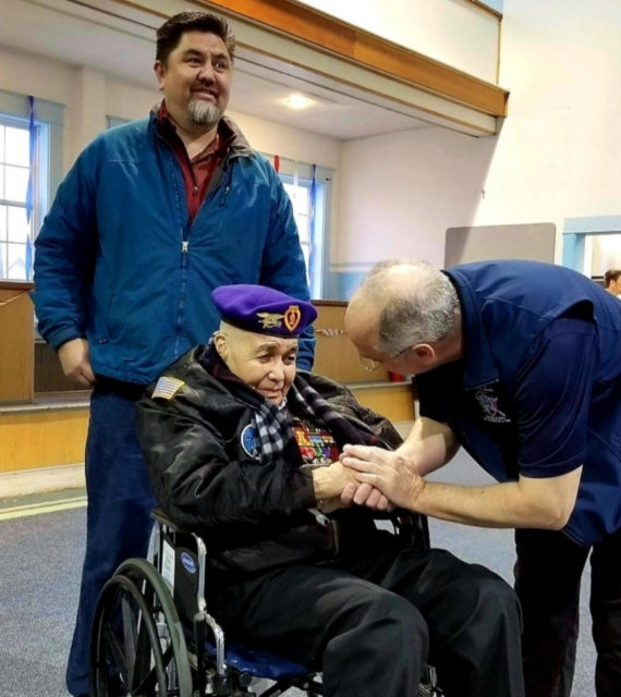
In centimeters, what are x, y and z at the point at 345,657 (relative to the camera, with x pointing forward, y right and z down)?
(110, 5, 47)

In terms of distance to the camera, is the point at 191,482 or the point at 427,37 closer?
the point at 191,482

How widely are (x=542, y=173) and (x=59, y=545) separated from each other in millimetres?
4801

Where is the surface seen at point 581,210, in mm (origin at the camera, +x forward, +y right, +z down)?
(5777, 2158, -1098)

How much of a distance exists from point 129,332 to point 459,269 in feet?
2.41

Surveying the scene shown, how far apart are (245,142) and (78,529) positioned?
205cm

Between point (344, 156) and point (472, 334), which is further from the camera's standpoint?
point (344, 156)

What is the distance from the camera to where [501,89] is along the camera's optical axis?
6.09m

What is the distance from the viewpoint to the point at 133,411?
1.64 meters

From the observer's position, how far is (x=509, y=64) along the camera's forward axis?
6.09 metres

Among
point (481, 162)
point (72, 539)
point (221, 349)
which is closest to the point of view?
point (221, 349)

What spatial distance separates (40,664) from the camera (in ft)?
6.42

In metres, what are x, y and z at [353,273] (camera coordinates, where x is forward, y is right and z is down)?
(7.97, 0.47, -0.82)

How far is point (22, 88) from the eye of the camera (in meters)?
5.64

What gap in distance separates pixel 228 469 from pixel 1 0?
4254 millimetres

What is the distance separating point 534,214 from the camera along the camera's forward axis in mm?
6055

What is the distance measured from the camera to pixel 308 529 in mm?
1339

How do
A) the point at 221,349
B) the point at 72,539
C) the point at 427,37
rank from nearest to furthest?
the point at 221,349 < the point at 72,539 < the point at 427,37

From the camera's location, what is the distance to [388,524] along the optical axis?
330 centimetres

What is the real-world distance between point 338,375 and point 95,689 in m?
4.22

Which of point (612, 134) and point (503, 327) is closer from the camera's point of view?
point (503, 327)

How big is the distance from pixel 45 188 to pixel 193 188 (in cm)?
474

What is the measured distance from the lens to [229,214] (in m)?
1.65
